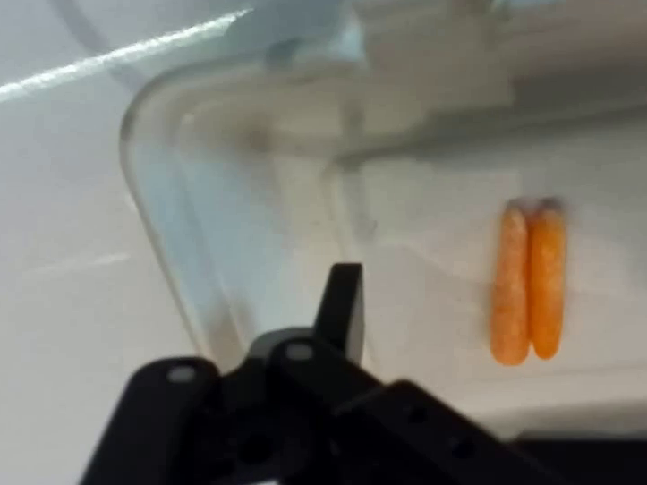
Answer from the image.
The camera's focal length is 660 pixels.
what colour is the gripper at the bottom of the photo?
black
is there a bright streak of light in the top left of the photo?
yes, there is
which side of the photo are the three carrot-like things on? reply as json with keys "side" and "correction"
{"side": "right", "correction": "there are two carrot-like things, not three"}
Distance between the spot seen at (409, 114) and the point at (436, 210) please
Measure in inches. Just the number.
1.1
